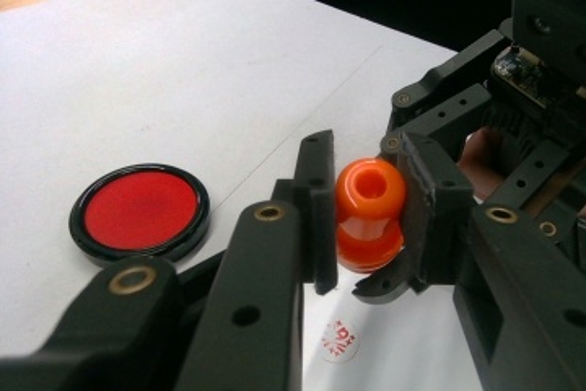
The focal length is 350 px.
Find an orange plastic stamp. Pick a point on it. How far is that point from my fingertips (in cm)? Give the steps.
Where the fingertips would meet: pixel (357, 180), depth ≈ 10.8 cm
Orange plastic stamp: pixel (368, 189), depth ≈ 10.4 cm
Ahead = object depth - fingertip depth = 10.4 - 10.8 = -0.4 cm
Right of the fingertips ≈ 0.3 cm
Down from the fingertips ≈ 0.3 cm
Total distance = √(ahead² + right² + down²) = √((-0.4)² + 0.3² + 0.3²) = 0.6 cm
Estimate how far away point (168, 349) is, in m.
0.059
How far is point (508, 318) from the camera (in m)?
0.061
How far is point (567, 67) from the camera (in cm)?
11.8
